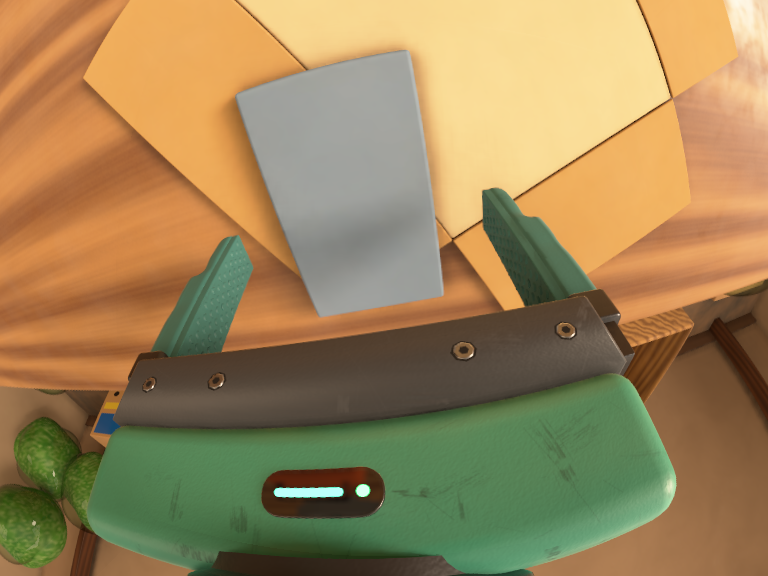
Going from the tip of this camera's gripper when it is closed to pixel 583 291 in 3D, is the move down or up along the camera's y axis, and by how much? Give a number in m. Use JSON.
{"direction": "down", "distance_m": 0.027}

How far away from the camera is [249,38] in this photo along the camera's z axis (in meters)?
0.116

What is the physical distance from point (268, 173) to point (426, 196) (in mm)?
78

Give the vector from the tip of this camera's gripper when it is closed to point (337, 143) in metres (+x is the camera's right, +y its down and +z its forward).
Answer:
(-0.010, -0.039, -0.005)

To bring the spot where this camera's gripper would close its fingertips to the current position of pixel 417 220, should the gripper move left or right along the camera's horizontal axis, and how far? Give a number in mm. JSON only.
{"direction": "right", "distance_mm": 28}

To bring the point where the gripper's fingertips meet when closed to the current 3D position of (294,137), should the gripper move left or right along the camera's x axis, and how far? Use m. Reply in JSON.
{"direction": "left", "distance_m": 0.030}

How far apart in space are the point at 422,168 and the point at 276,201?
0.073 m

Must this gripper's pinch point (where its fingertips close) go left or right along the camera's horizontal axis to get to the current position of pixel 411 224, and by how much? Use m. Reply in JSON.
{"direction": "right", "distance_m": 0.025}

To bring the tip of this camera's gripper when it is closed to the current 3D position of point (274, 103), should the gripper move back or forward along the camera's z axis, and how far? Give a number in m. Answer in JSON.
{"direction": "back", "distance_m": 0.020}

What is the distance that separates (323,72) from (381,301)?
0.131 m

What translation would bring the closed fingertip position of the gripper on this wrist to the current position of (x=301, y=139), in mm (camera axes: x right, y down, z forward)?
(-27, -41, -8)

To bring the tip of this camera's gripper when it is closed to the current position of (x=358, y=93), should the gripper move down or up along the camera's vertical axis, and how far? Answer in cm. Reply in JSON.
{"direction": "up", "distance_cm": 5.7}

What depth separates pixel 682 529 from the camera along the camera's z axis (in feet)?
2.608

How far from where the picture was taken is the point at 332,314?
0.692ft

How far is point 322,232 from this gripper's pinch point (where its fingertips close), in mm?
32

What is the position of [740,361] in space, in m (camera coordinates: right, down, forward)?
(2.099, 0.433, 1.186)

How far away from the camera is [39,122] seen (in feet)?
0.385

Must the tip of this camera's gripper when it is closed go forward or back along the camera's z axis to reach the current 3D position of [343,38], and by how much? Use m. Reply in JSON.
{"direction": "back", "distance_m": 0.028}

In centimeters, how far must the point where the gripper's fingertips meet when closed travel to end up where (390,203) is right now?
2.6

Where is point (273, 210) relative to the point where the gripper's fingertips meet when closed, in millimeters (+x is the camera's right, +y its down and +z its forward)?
(-48, -15, 23)
